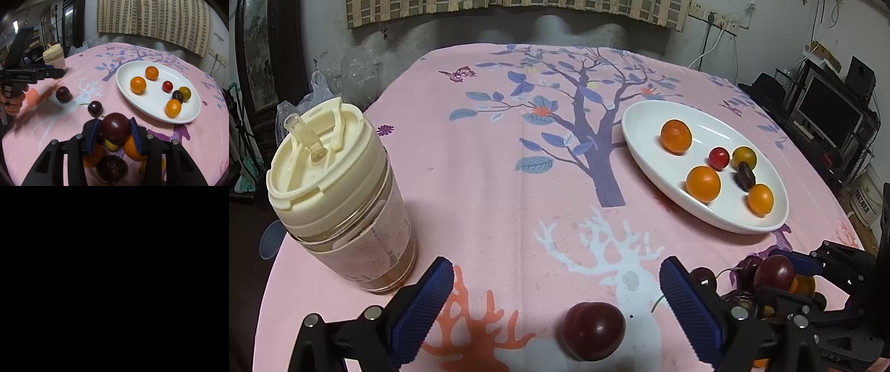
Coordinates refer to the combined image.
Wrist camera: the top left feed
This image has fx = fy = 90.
Operator: How wide must the gripper open to fit around the dark plum at (115, 127)? Measure in cm. Just the number.
Robot: 3.9
